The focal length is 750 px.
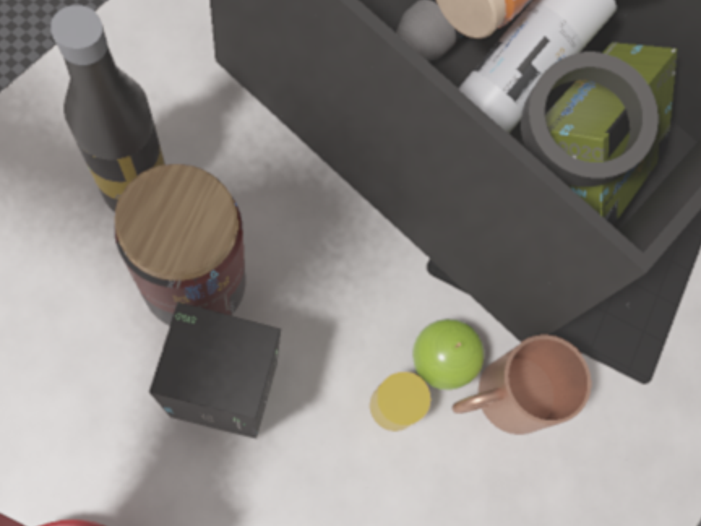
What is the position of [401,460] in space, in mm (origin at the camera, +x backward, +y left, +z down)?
(-632, -44, 168)

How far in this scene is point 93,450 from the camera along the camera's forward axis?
606mm

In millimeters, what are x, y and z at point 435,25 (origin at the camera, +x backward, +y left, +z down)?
(-712, -79, -219)

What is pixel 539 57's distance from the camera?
0.645m

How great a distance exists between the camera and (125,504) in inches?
23.43

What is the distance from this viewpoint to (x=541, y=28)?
25.31 inches

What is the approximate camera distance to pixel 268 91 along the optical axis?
0.694 m

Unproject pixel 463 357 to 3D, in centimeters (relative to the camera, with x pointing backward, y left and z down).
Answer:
(-61.0, -9.2, 7.8)

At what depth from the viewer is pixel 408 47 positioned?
0.504m

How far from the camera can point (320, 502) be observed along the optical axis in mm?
613

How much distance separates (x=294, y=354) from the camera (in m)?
0.651

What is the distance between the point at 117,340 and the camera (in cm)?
63.7
